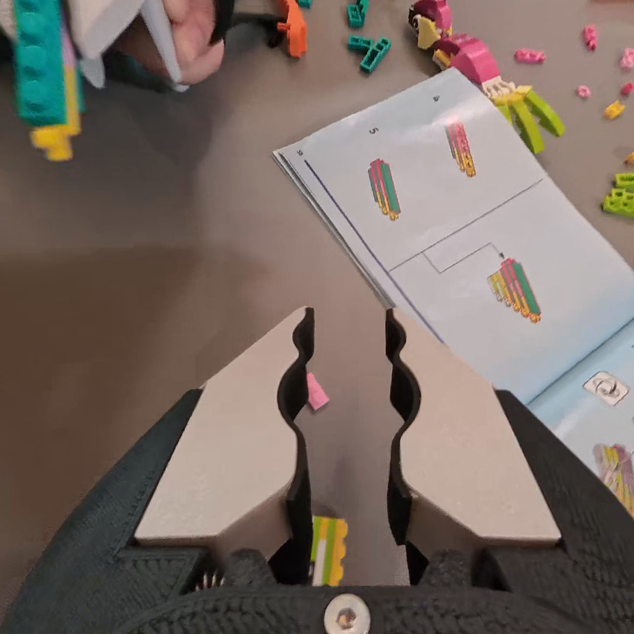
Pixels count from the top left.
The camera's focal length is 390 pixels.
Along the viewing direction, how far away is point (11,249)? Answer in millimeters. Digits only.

206

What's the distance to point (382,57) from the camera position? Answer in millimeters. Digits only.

278

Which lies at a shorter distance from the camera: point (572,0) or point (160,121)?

point (160,121)

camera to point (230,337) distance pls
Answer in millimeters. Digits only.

195

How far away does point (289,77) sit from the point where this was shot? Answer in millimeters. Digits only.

267

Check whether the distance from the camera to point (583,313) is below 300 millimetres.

Yep.

